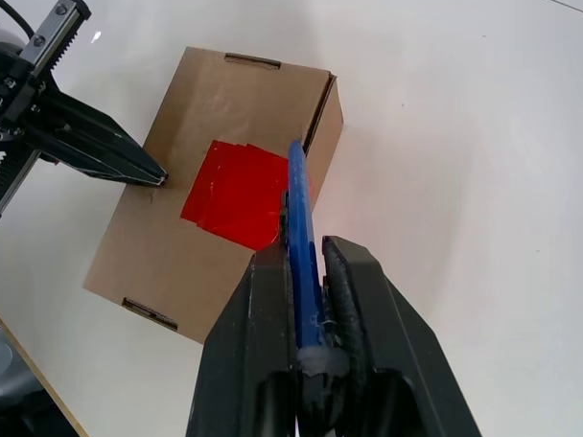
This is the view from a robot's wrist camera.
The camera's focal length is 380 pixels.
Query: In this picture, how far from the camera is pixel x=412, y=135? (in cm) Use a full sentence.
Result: The distance between the lens and pixel x=412, y=135 is 22.6 centimeters.
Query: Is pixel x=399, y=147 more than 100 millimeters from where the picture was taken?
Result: Yes.
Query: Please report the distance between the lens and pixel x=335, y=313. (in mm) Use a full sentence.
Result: Pixel x=335, y=313 lies at roughly 73 millimeters from the camera.
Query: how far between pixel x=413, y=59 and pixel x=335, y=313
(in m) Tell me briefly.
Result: Straight-line distance, pixel x=413, y=59 to pixel x=335, y=313: 0.212 meters.
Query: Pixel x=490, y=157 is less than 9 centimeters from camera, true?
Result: No.
